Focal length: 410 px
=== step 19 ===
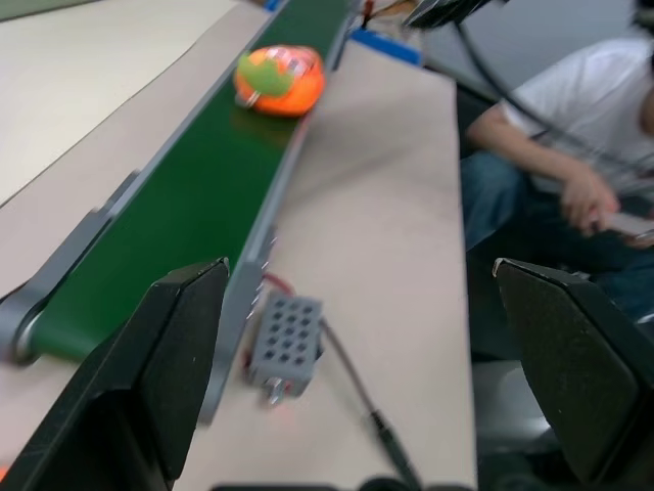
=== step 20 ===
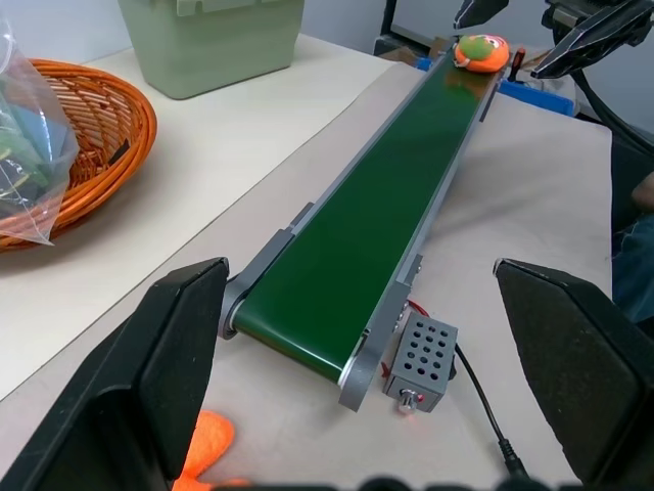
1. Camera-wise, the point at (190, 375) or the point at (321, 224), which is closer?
point at (190, 375)
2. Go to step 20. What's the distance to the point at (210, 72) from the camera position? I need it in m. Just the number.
0.558
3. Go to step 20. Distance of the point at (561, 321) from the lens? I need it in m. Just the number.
0.076
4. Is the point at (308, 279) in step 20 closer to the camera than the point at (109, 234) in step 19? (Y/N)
N
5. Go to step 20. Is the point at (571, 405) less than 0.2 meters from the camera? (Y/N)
Y
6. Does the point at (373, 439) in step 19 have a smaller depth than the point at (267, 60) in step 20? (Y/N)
Y
